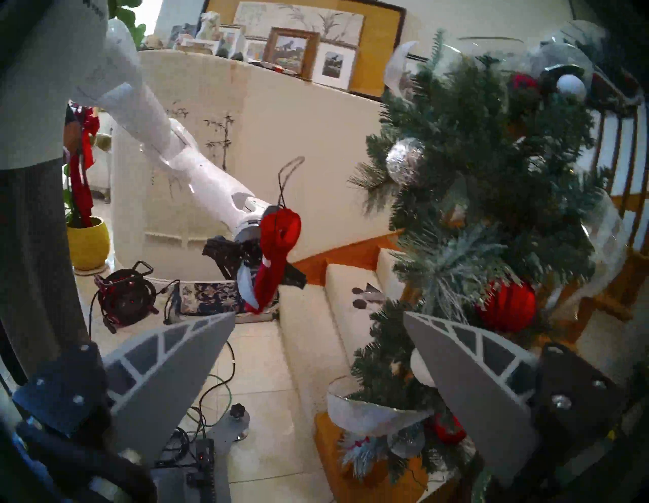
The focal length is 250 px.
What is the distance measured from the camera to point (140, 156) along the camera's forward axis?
1299mm

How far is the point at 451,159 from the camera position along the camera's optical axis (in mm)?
274

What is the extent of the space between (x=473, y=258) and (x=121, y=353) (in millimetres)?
297

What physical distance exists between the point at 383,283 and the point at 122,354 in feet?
5.45

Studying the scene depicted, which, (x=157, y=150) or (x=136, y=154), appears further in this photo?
(x=136, y=154)

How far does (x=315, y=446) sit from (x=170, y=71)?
6.489 feet

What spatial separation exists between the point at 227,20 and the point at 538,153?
84.97 inches

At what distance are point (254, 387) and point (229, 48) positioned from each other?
2019mm

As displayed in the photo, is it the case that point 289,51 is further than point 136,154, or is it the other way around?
point 289,51

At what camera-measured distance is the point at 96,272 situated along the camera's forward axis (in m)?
1.60

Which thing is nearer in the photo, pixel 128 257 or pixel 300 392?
pixel 300 392

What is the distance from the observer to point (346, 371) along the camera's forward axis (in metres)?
1.17

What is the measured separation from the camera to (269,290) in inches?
9.74

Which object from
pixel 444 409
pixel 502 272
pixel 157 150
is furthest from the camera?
pixel 157 150

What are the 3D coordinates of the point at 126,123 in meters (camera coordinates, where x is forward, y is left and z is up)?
(0.387, 0.353, 0.230)

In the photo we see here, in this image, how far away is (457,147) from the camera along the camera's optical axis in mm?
275

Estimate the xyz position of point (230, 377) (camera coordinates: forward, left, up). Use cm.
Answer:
(118.7, 45.3, -65.2)

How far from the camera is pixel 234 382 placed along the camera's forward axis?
1.17m

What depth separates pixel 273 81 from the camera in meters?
1.34

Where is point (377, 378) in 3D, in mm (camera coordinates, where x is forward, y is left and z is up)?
(440, -106, -241)

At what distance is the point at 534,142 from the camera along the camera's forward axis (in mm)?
245

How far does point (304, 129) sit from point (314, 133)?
0.07 m

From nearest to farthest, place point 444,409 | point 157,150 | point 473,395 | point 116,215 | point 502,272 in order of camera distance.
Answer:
point 473,395
point 502,272
point 444,409
point 157,150
point 116,215
